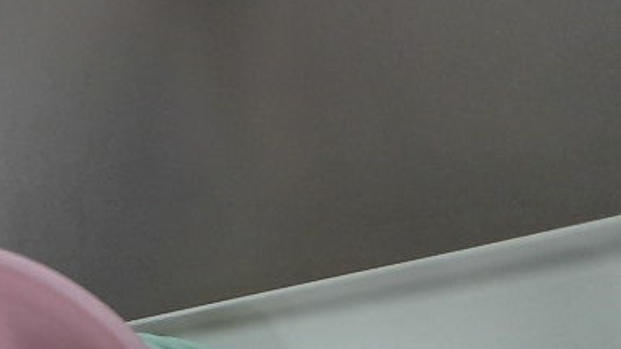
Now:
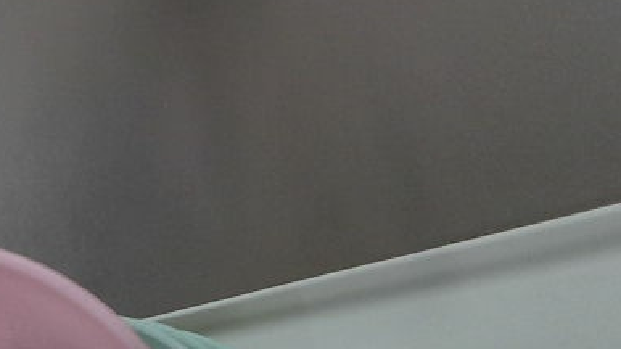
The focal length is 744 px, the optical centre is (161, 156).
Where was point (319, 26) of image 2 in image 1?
[308, 42]
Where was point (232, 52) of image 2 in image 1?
[227, 63]
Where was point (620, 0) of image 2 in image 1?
[585, 30]
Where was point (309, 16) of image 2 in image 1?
[299, 32]
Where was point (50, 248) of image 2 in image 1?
[60, 246]
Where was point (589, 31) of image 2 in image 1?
[556, 58]
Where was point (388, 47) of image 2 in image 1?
[372, 65]
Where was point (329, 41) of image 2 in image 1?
[317, 56]
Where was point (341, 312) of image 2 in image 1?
[327, 316]
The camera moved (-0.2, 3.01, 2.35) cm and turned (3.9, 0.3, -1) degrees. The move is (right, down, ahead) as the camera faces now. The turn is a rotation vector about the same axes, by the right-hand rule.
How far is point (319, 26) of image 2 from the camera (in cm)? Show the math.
Same point in image 1: (308, 42)
Lens distortion: small
With the camera's turn undone = (308, 42) rotated by (-3.9, -0.3, 1) degrees = (304, 96)
Parallax in y = 96 − 26 = 70 px
Pixels from centre = 96 − 156 = -60 px
Depth = (focal length × move down − pixels from centre × move ahead) ÷ parallax = (744 × 3.01 − (-60) × 2.35) ÷ 70 = (2239.44 − (-141)) ÷ 70 = 2380.44 ÷ 70 = 34.0 cm
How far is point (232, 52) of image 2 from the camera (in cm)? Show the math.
Same point in image 1: (227, 63)
Lens distortion: small
With the camera's turn undone = (227, 63) rotated by (-3.9, -0.3, 1) degrees = (224, 115)
Parallax in y = 115 − 52 = 63 px
Pixels from centre = 115 − 156 = -41 px
Depth = (focal length × move down − pixels from centre × move ahead) ÷ parallax = (744 × 3.01 − (-41) × 2.35) ÷ 63 = (2239.44 − (-96.35)) ÷ 63 = 2335.79 ÷ 63 = 37.1 cm
